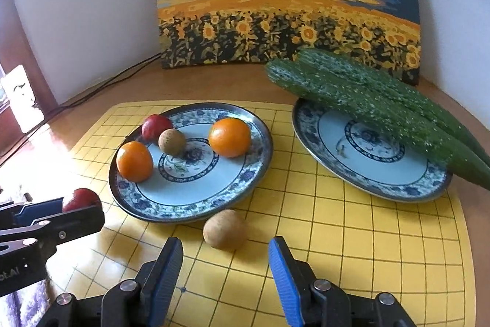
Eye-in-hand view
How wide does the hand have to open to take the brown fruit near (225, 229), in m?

0.026

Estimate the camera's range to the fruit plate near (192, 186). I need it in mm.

180

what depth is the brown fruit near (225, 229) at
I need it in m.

0.130

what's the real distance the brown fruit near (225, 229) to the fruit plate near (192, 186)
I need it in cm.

6.1

